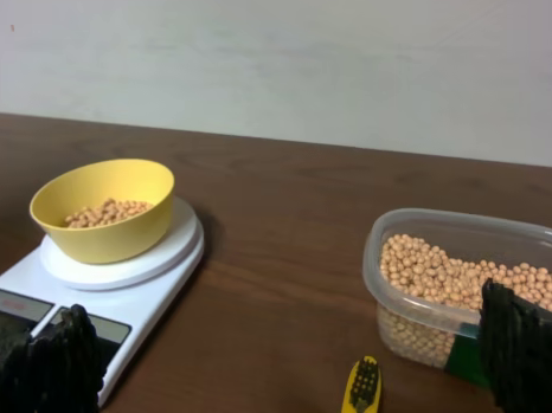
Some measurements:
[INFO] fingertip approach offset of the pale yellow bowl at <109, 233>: 18.3 centimetres
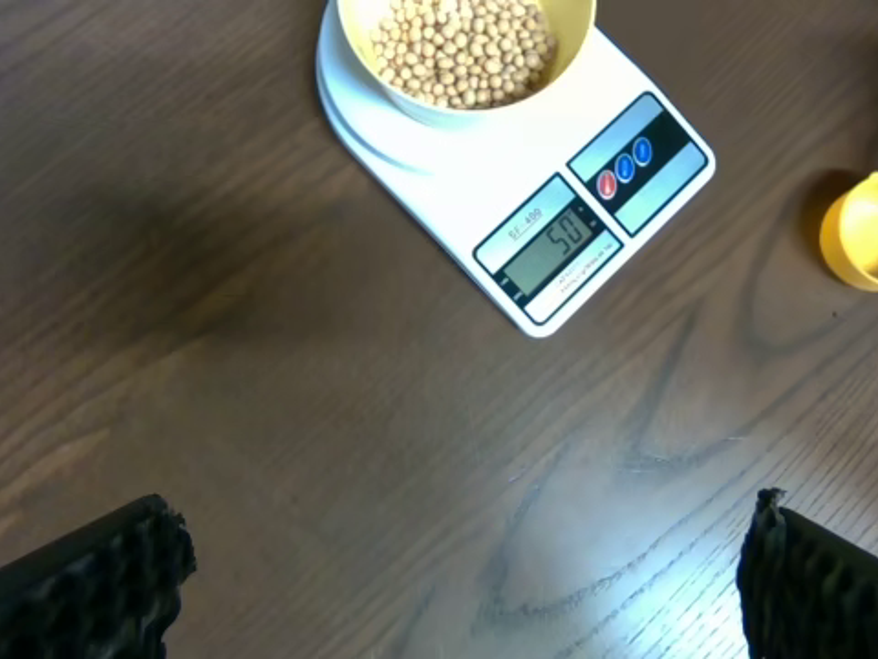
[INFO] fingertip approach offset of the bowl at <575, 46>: 23.8 centimetres
